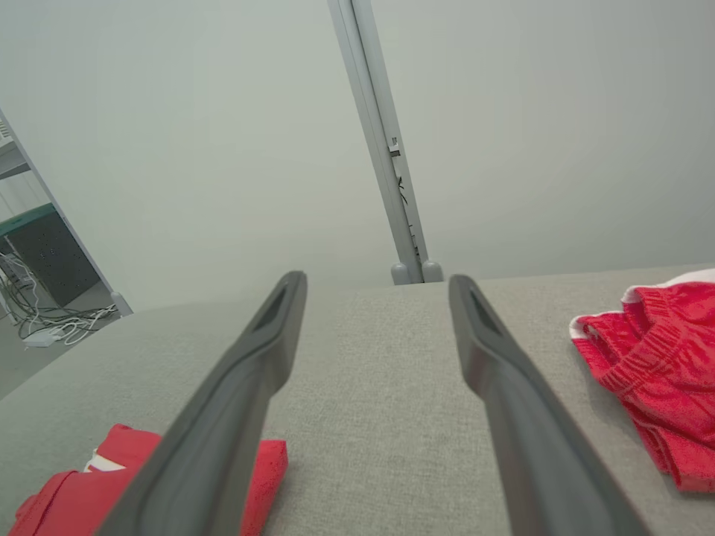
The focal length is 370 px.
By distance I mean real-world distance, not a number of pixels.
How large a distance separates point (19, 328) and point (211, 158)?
5.878 feet

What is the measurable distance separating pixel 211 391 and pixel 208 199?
92.6 cm

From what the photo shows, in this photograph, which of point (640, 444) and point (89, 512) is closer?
point (640, 444)

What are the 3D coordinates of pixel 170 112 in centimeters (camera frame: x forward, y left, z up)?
(82.5, 41.1, 34.3)

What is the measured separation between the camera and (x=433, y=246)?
76.1 centimetres

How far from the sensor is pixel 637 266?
62.6cm

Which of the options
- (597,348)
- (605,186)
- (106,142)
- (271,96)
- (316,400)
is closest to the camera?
(597,348)

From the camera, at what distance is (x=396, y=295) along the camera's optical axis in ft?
1.512

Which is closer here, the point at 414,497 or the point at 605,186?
the point at 414,497

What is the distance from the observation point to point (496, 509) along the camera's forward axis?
20.1 cm

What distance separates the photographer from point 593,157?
56.8 centimetres

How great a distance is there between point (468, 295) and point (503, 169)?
2.000 feet

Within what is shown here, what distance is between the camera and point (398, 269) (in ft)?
2.665

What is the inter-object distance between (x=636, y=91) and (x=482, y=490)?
59.8cm

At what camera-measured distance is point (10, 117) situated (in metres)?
1.000

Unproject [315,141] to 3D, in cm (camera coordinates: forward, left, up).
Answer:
(73.5, 8.4, 25.1)

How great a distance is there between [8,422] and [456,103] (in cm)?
76.5

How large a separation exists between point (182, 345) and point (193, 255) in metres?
0.611

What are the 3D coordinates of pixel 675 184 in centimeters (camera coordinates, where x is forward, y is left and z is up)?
(54.1, -50.8, 13.4)

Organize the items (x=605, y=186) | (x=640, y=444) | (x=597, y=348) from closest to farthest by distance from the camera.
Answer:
(x=640, y=444) → (x=597, y=348) → (x=605, y=186)

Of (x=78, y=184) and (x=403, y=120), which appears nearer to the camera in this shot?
(x=403, y=120)

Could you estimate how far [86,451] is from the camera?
0.352 metres

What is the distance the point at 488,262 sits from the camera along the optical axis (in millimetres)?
733
